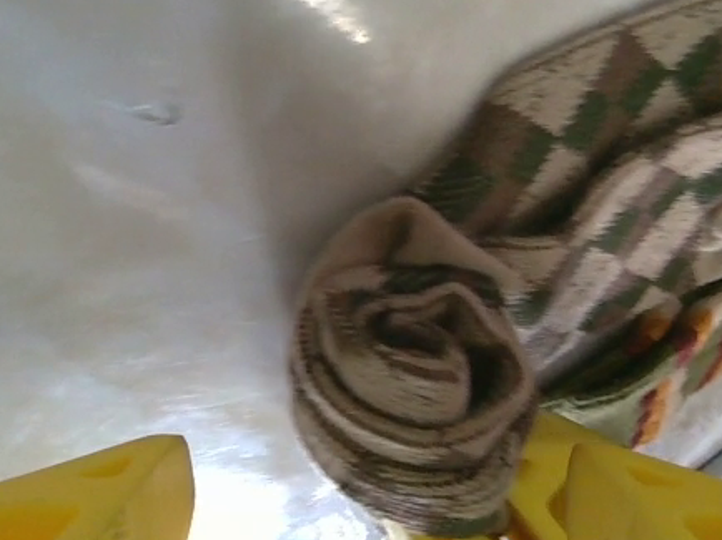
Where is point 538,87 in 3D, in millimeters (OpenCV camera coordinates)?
(33, -34, 120)

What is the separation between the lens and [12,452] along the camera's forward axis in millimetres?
121

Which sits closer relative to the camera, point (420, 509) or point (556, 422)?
point (420, 509)

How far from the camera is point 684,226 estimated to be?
0.165 m

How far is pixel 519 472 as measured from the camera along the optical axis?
132mm

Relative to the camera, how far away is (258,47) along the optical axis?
0.305ft

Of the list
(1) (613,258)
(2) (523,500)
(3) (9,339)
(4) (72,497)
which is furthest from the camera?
(1) (613,258)

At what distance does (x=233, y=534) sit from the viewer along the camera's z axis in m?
0.180

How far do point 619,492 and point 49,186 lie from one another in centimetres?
8.4

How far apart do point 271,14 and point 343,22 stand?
1.2cm

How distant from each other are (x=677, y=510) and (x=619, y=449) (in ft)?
0.054

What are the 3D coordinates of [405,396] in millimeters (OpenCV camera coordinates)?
(7, 20, 108)

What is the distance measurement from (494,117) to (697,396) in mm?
254

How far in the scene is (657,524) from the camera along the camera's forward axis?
0.068m

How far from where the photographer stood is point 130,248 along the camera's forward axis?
0.105 m

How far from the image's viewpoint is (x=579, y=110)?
0.126 metres

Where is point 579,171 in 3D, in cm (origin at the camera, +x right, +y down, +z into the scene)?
(4.6, -2.1, 13.6)

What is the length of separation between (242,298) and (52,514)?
0.185ft

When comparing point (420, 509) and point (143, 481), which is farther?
point (420, 509)

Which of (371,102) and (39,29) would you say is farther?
(371,102)

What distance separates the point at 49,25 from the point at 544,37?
8.3 centimetres

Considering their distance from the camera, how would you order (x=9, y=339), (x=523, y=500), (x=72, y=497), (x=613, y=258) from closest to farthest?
(x=72, y=497) < (x=9, y=339) < (x=523, y=500) < (x=613, y=258)

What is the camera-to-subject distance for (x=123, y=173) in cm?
9.6
